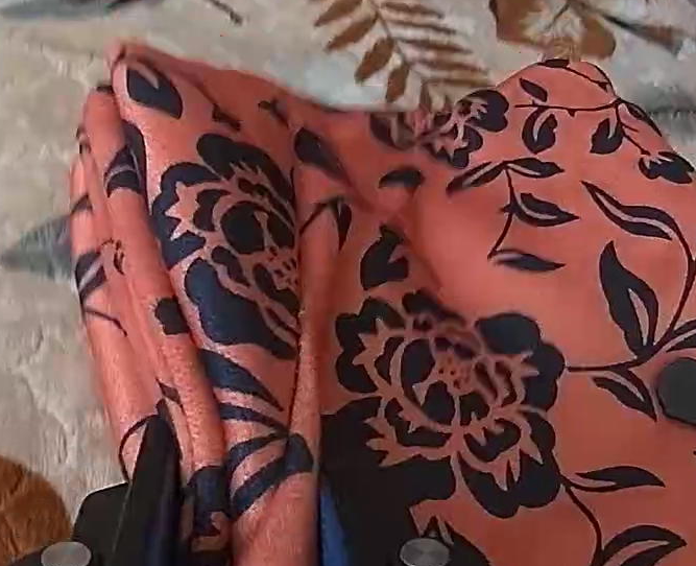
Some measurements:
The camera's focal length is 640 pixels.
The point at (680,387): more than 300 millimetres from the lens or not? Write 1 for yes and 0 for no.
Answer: 0
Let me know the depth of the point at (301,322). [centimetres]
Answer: 14.1
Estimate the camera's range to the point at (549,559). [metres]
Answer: 0.150
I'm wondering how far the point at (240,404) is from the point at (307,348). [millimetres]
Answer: 24
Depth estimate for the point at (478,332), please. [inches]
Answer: 7.5
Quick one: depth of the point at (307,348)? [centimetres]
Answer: 13.5
